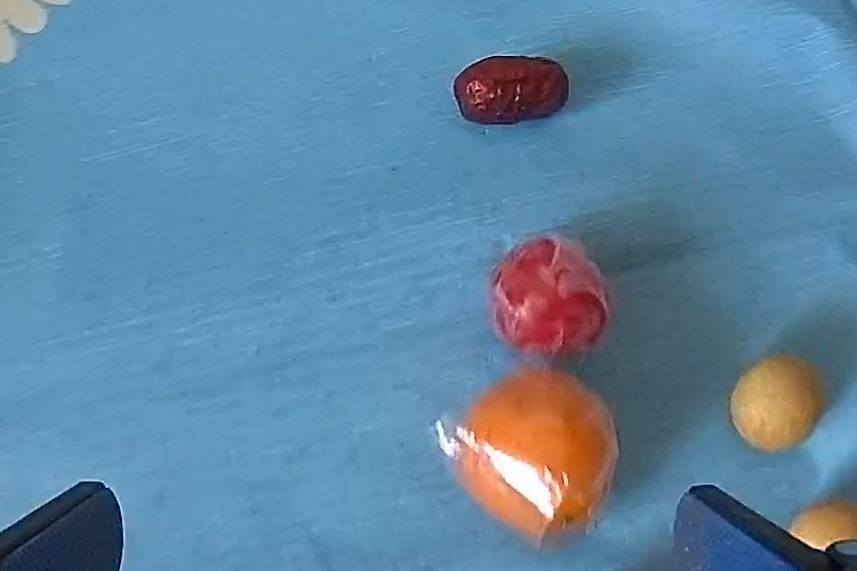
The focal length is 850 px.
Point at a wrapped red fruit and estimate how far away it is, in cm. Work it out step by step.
Position in the image: (550, 296)
Opposite edges: (489, 297), (608, 297)
Size in the image = 608 - 489 = 119 px
Real size: about 3.0 cm
Distance from the camera = focal length * real size / size in the image = 850 * 3.0 / 119 = 21.4 cm
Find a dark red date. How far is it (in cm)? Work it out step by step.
Position in the image: (510, 87)
Opposite edges: (453, 90), (569, 90)
Size in the image = 569 - 453 = 116 px
Real size: about 3.4 cm
Distance from the camera = focal length * real size / size in the image = 850 * 3.4 / 116 = 24.9 cm
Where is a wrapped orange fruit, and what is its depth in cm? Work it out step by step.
Position in the image: (535, 452)
Opposite edges: (487, 389), (592, 517)
Size in the image = sqrt((592 - 487)^2 + (517 - 389)^2) = 166 px
Real size: about 3.8 cm
Distance from the camera = focal length * real size / size in the image = 850 * 3.8 / 166 = 19.5 cm
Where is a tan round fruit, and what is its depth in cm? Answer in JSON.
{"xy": [775, 401], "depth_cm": 20.2}
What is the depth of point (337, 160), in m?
0.243
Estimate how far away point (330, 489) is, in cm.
20.9
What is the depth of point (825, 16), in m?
0.262
